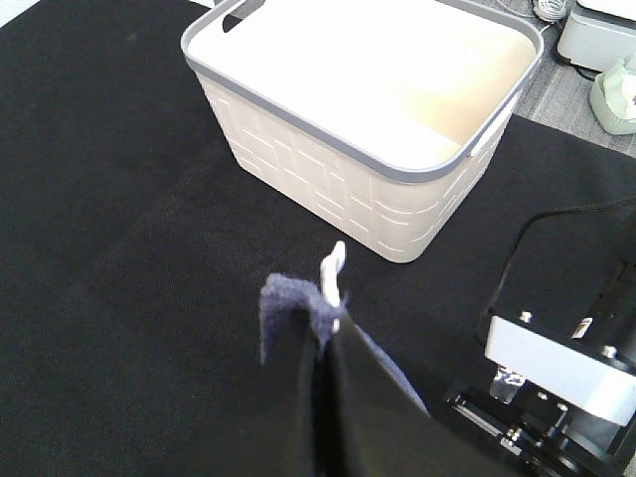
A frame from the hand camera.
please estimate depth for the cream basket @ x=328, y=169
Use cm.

53.0 centimeters or so.

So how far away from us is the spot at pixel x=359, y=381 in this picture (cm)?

The camera is 8.4 centimeters from the spot at pixel x=359, y=381.

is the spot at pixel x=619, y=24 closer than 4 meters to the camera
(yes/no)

yes

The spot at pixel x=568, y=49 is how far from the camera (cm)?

Approximately 168.1 centimeters.

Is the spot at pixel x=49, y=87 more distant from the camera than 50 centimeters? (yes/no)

yes

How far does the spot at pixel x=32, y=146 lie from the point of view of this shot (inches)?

Looks like 30.5 inches.

